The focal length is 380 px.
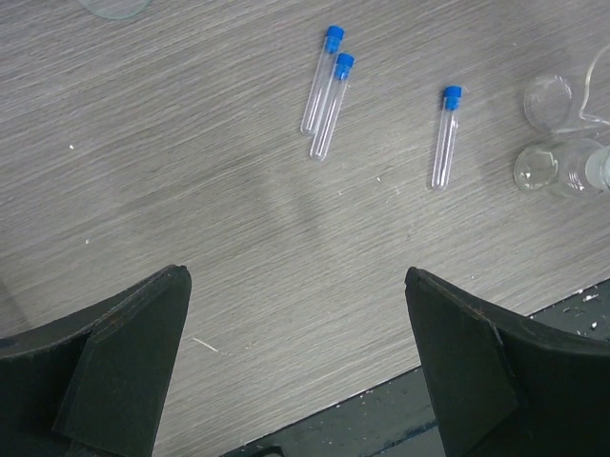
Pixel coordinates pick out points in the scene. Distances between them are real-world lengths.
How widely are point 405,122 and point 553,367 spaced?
0.890 feet

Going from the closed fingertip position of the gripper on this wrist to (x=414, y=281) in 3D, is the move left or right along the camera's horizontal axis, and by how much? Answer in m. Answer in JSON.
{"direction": "right", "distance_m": 0.045}

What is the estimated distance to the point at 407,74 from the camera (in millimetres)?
303

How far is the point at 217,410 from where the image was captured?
0.323 meters

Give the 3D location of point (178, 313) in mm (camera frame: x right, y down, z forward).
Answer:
(-47, 30, 136)

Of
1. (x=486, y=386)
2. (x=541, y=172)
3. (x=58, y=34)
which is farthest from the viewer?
(x=541, y=172)

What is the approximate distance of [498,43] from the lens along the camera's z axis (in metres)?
0.308

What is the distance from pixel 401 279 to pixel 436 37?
0.664 feet

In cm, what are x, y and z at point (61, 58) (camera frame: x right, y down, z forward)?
(-17.9, -12.6, 27.2)

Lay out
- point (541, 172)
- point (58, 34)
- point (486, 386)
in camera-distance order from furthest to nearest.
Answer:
1. point (541, 172)
2. point (58, 34)
3. point (486, 386)

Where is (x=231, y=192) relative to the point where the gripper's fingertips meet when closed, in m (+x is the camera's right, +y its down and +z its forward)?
(-0.056, -0.048, 0.150)

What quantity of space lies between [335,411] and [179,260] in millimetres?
193

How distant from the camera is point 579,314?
1.156 feet

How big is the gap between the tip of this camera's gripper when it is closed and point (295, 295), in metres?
0.172

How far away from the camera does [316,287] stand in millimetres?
318

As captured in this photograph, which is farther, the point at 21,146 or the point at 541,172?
the point at 541,172

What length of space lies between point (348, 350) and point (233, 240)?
0.458 feet

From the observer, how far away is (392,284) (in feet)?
1.070

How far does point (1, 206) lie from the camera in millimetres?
281

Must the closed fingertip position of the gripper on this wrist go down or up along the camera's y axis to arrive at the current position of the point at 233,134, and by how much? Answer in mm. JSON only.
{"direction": "up", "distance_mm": 93}

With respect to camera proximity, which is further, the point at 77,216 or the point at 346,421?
the point at 346,421

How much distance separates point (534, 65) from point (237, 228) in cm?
28.5

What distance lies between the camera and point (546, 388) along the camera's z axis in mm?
66

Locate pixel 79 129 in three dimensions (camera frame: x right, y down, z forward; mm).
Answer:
(-171, -76, 280)

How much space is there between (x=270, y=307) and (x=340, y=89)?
18.7 centimetres

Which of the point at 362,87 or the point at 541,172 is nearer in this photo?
the point at 362,87

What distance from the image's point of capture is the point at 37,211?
28.4 cm
